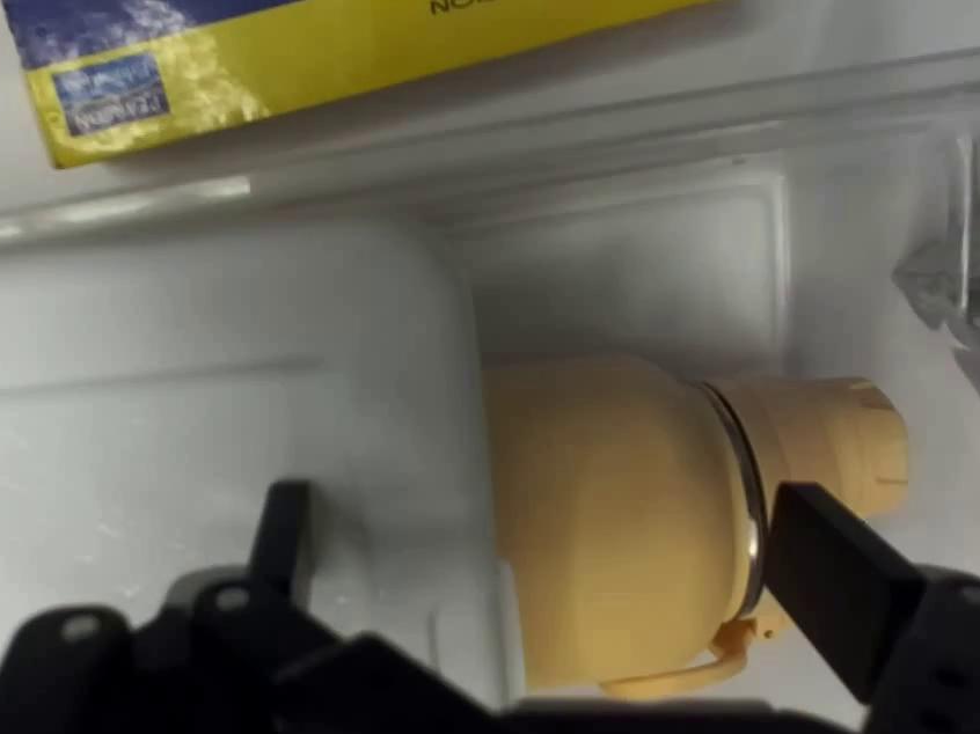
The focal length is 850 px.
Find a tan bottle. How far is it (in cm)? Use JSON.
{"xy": [645, 459], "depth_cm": 22.1}
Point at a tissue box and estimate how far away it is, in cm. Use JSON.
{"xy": [152, 71], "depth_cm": 19.9}
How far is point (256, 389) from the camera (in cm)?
14.8
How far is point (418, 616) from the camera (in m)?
0.16
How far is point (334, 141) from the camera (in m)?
0.26
